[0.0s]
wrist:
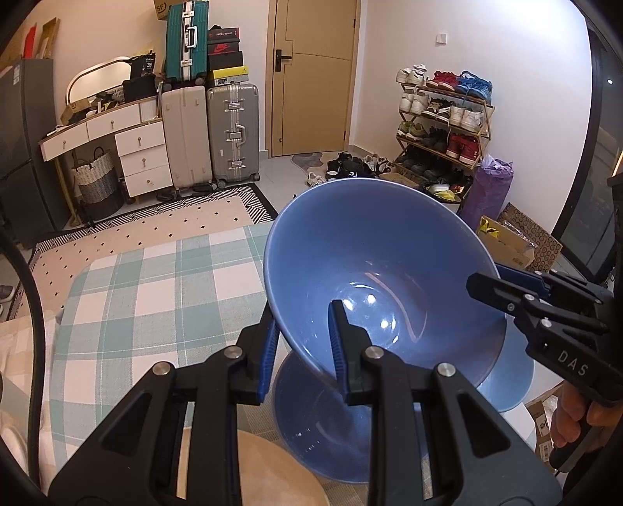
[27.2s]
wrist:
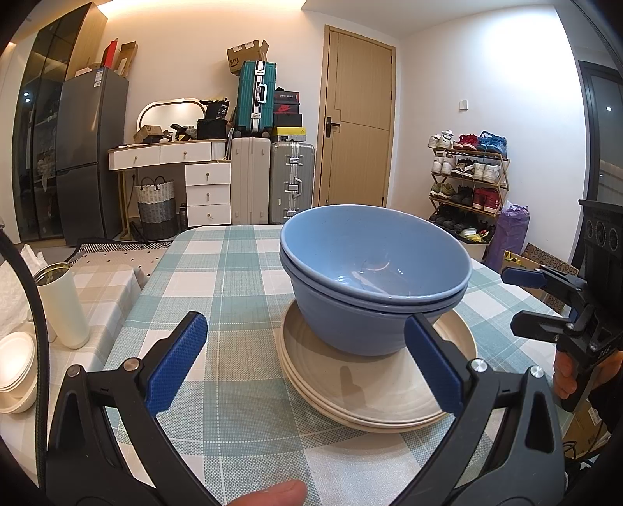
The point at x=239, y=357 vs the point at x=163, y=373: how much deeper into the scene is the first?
0.18 m farther.
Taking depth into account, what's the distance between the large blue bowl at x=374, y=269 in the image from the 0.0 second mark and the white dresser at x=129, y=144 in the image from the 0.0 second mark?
2.04 m or so.
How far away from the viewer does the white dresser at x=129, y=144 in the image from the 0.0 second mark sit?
It's about 1.39 m away.
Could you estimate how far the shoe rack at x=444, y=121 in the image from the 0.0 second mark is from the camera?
Estimated at 1.40 m.
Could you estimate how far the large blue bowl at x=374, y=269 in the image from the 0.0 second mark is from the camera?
It's 0.22 m away.
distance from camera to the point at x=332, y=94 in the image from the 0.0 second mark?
Roughly 2.40 m.
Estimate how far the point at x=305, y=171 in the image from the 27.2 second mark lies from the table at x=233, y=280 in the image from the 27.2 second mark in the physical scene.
It's about 1.76 m.
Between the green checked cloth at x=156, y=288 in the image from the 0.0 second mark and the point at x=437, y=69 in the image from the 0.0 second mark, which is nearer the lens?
It's the green checked cloth at x=156, y=288 in the image from the 0.0 second mark.
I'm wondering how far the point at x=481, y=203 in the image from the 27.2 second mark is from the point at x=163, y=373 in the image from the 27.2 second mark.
About 2.30 m.
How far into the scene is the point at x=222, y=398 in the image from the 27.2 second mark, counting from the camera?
I'd estimate 0.19 m.
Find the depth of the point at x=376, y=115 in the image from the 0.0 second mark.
I'd say 2.47 m.
